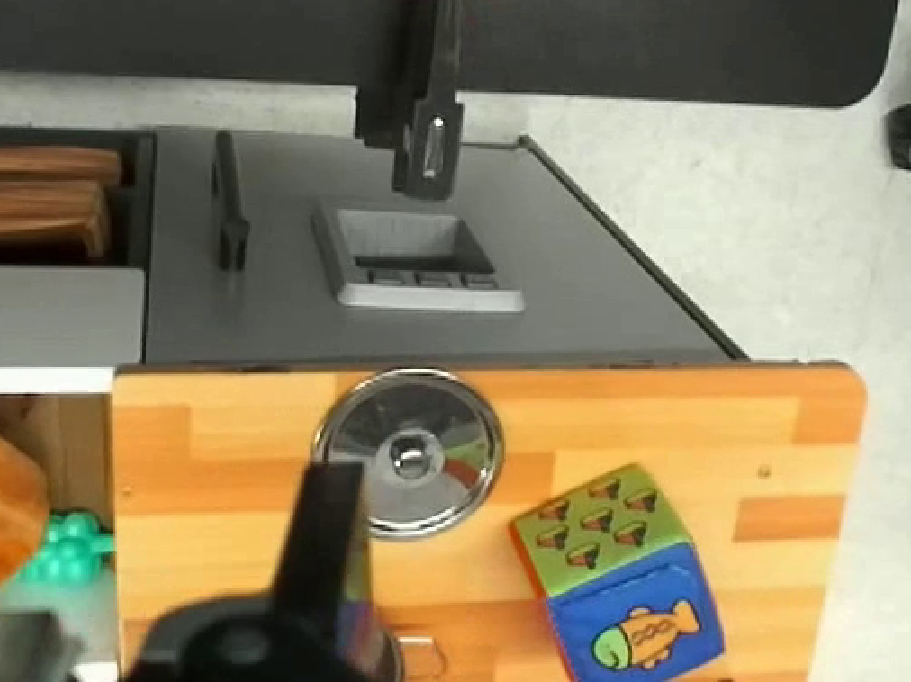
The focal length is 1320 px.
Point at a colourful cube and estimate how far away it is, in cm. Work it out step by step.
Position in the image: (620, 589)
Edge pixels: (547, 616), (697, 554)
Size in the image = √((697 − 547)² + (616 − 554)²) = 162 px
Real size ≈ 7.8 cm
Depth = focal length × real size / size in the image = 1320 × 7.8 / 162 = 63.6 cm
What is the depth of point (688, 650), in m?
0.64
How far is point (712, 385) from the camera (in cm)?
70.0
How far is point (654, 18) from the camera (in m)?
0.47
